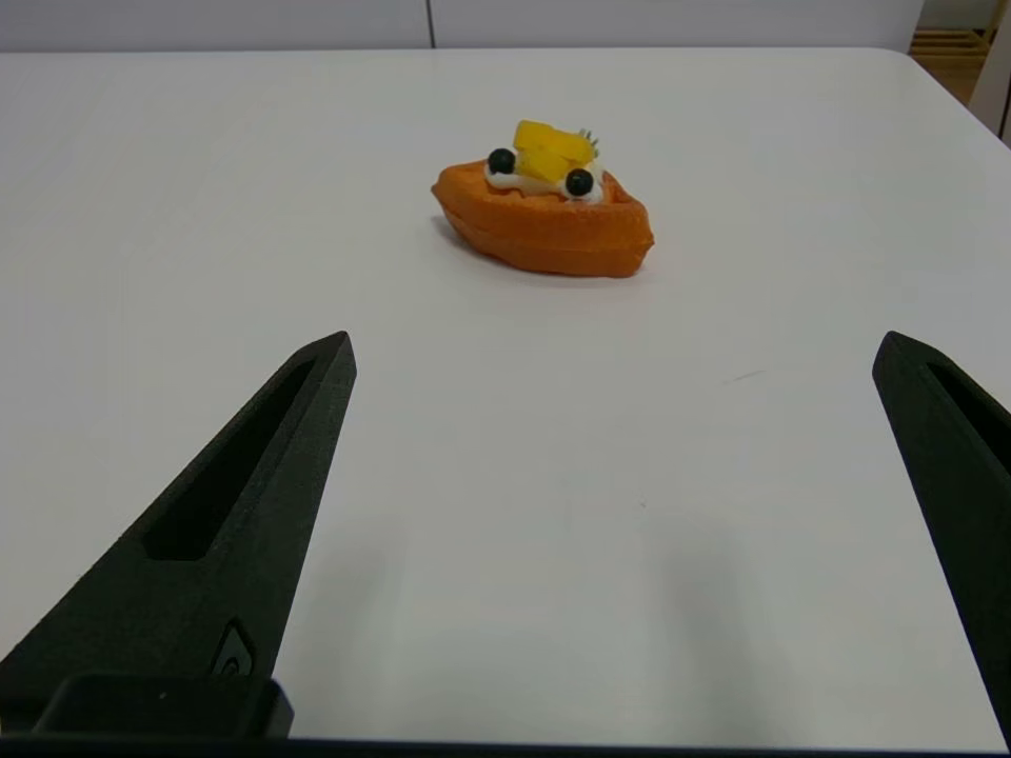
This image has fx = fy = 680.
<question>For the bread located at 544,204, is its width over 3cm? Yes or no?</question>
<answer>Yes.</answer>
